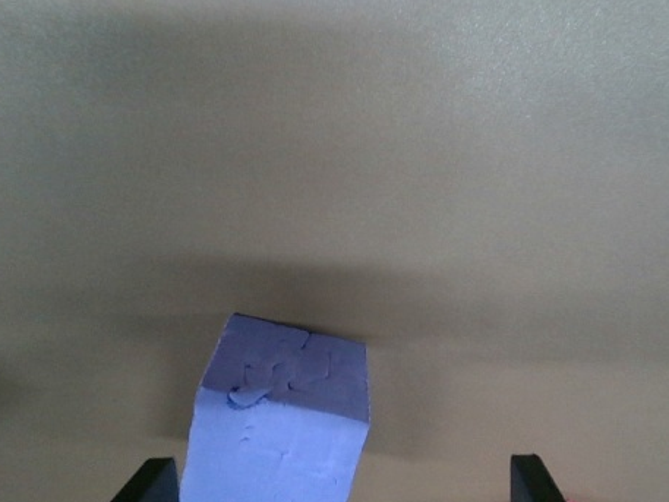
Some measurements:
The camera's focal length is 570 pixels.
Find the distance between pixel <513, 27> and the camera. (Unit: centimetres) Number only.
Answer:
21
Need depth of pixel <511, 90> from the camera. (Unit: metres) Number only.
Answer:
0.21
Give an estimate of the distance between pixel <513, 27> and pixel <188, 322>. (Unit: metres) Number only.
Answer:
0.18
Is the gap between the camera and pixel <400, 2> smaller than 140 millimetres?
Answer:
no
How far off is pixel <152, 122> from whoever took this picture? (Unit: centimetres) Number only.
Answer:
23
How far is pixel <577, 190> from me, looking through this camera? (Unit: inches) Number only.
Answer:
9
